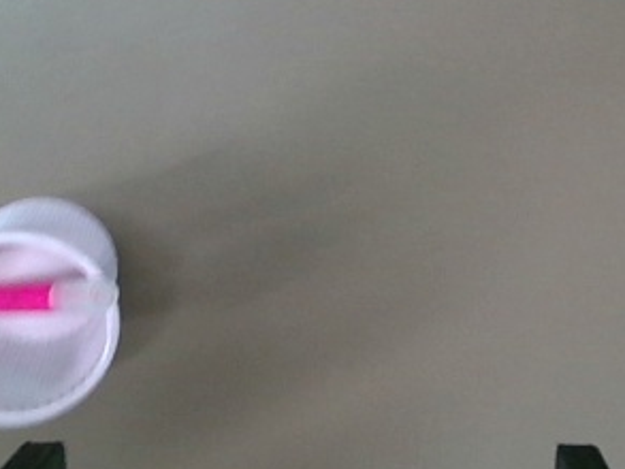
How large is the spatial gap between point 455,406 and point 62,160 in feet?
0.956

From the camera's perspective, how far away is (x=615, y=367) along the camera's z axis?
569mm

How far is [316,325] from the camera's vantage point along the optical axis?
519 mm

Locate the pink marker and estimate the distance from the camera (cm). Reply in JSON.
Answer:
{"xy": [15, 297], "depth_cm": 46.1}

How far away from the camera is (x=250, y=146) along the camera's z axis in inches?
19.07

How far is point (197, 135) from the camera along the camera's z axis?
477mm

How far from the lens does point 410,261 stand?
20.51 inches

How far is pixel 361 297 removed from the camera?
52.0 cm

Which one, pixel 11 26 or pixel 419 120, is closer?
pixel 11 26

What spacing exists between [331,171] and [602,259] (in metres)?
0.197

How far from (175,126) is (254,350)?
0.144 metres

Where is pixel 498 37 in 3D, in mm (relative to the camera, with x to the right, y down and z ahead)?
(115, -122, 496)

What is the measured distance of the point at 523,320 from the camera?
0.547 metres

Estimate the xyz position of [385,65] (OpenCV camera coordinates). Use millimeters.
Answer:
(44, -102, 488)

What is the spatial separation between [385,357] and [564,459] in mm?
392

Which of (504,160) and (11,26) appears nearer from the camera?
(11,26)

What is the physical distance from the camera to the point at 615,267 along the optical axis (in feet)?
1.807
